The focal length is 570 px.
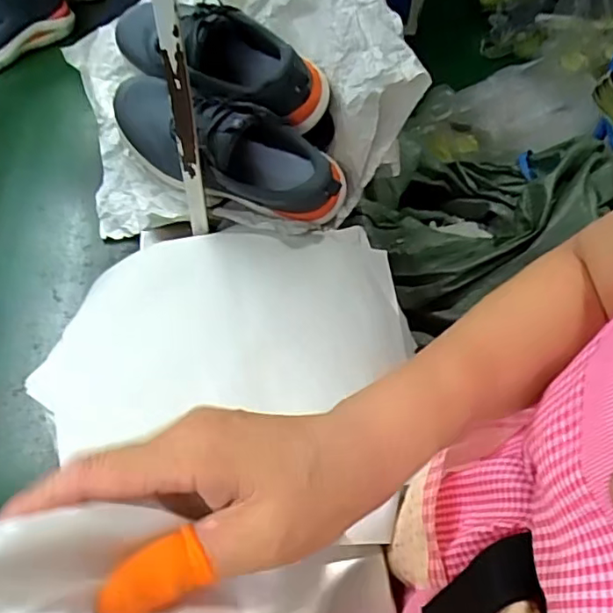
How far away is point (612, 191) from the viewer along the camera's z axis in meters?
1.053

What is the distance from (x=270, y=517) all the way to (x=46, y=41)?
1212mm

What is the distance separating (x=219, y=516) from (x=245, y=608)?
4.3cm

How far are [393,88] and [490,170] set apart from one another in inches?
25.12

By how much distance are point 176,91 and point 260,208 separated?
0.204 metres

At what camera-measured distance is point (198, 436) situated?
20.8cm

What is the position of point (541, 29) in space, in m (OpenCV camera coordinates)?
(0.900, -1.064, 2.264)

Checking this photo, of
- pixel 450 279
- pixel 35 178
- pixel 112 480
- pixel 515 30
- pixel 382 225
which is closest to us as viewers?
pixel 112 480

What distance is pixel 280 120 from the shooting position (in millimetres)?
699

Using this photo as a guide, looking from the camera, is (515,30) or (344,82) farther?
(515,30)

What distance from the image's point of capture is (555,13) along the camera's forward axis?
88.48 inches

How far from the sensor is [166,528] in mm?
207

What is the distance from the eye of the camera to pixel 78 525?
0.617ft

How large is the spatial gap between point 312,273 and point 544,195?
0.492 metres

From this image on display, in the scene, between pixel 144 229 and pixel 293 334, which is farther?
pixel 144 229

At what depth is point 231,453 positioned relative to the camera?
20.6 centimetres

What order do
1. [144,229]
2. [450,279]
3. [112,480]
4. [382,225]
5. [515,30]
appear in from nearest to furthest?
1. [112,480]
2. [144,229]
3. [450,279]
4. [382,225]
5. [515,30]

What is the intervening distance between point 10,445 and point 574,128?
4.888 feet

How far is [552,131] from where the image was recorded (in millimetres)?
1505

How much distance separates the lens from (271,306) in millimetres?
689

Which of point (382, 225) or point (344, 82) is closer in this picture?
point (344, 82)

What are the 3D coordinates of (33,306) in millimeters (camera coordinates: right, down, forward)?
(-351, 1, 714)

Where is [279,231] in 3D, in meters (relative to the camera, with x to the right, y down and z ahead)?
(-0.035, -0.095, 0.725)
